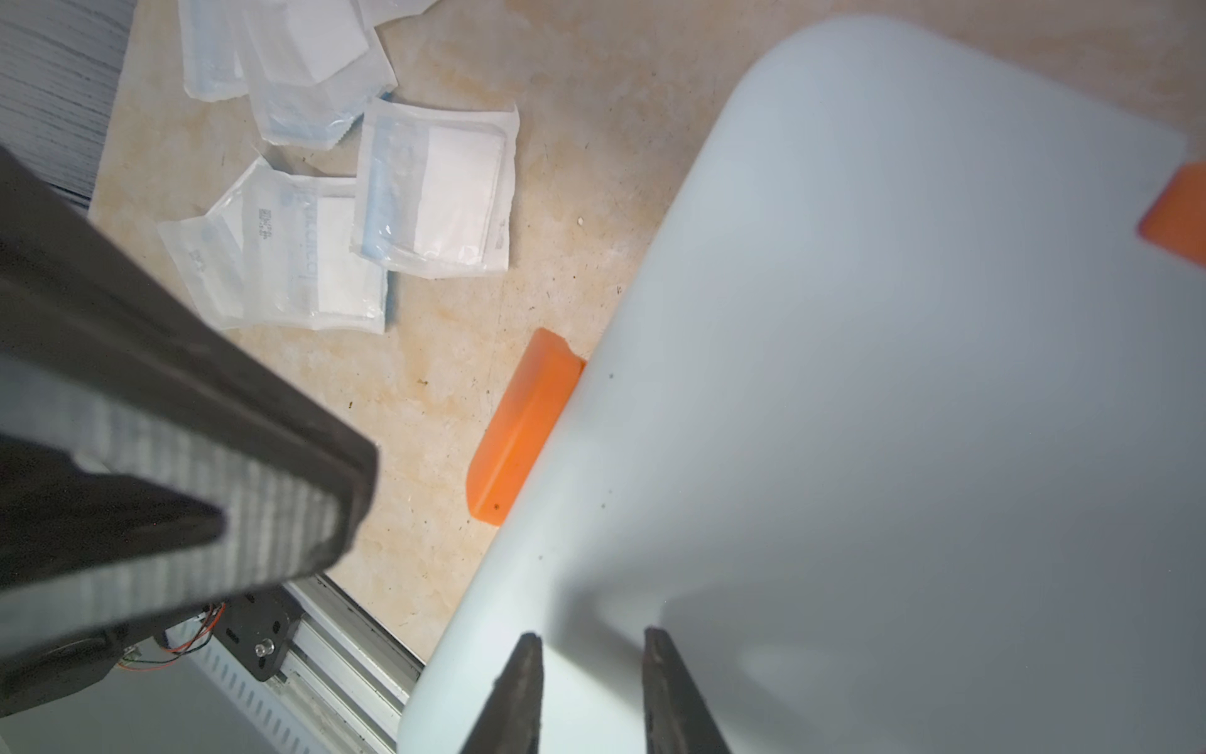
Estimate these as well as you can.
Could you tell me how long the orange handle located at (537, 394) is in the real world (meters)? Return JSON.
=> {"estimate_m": 0.047}
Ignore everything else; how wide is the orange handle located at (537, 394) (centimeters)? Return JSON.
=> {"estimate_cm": 1.5}
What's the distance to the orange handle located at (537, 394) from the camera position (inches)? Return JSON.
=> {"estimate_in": 4.0}
